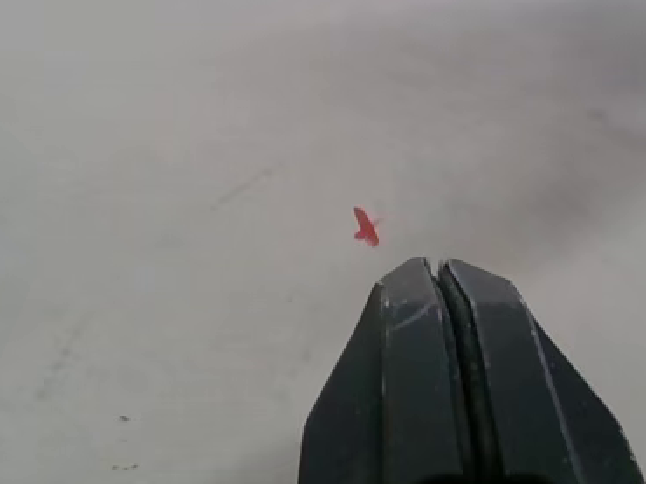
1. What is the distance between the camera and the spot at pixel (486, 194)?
0.230 metres
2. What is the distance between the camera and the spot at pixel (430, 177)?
0.232 metres
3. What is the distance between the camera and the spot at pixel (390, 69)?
0.266 metres
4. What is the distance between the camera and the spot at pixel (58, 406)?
0.160 metres
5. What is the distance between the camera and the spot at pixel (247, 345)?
0.179 metres
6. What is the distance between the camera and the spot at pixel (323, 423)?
0.067 metres
